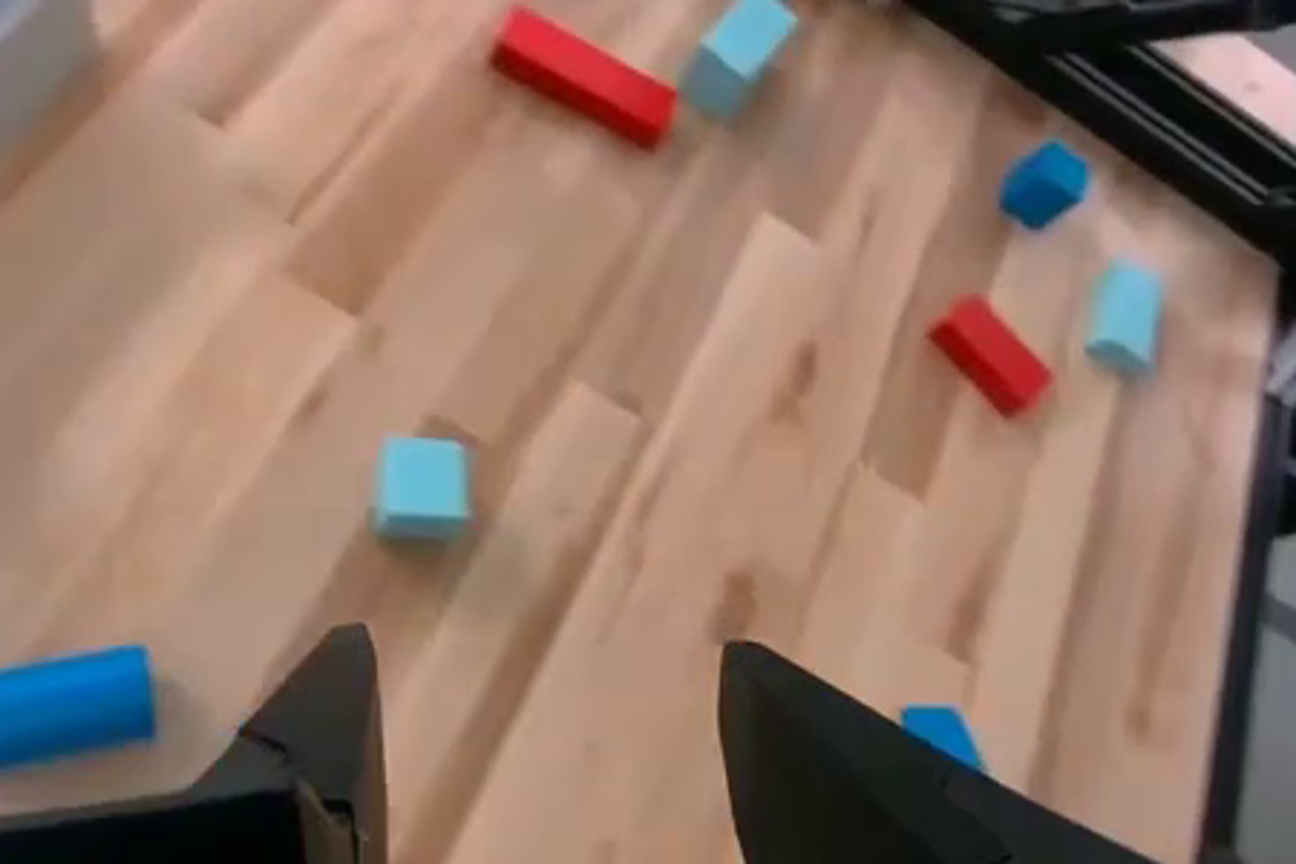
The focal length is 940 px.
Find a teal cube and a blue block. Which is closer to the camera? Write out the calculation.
Teal cube: pixel (1124, 306), depth ≈ 49.8 cm
Blue block: pixel (419, 493), depth ≈ 33.4 cm
Depths: 33.4 < 49.8
Closer: blue block
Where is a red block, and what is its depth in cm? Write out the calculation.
Location: (972, 332)
Edge pixels: (950, 314), (1036, 400)
Size in pixels = √((1036 - 950)² + (400 - 314)²) = 122 px
Physical size ≈ 6.0 cm
Depth = focal length × physical size / size in pixels = 940 × 6.0 / 122 = 46.2 cm
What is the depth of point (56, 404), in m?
0.334
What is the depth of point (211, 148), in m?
0.383
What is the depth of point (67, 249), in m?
0.352
